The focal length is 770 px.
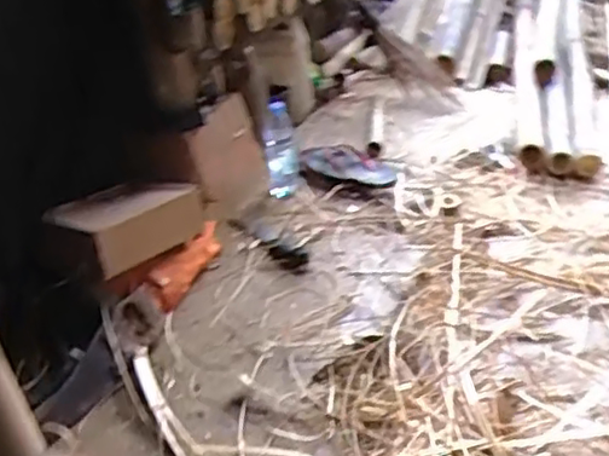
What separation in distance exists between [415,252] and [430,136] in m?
0.543

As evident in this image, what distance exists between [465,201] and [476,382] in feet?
2.050

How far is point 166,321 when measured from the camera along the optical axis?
152.2cm

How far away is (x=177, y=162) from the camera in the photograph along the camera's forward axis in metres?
1.750

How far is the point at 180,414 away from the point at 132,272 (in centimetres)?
34.3

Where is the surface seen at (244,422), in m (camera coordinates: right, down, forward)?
(-0.101, 0.331, 1.308)

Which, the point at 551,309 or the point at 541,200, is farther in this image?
the point at 541,200

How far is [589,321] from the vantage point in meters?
1.450

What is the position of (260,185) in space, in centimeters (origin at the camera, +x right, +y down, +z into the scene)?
(-11.0, -10.6, 192.9)

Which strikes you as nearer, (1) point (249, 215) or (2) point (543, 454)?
(2) point (543, 454)

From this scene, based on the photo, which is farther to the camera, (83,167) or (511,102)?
(511,102)

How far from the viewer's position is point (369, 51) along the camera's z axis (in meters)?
2.565

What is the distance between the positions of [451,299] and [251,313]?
0.404 metres

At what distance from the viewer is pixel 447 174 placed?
1.942 metres

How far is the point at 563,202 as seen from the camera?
1809 mm

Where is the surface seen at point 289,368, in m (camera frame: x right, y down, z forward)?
(-0.028, 0.259, 1.419)

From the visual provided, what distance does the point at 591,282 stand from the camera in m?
1.547

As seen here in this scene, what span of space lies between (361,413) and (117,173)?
2.467ft

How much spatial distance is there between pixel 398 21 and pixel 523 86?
49.2 cm

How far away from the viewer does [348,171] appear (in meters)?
1.956

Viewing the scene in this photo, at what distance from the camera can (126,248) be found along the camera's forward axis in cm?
155.6

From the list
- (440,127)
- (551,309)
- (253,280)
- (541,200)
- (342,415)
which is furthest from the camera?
(440,127)

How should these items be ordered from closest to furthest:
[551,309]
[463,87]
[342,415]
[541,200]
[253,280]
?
1. [342,415]
2. [551,309]
3. [253,280]
4. [541,200]
5. [463,87]
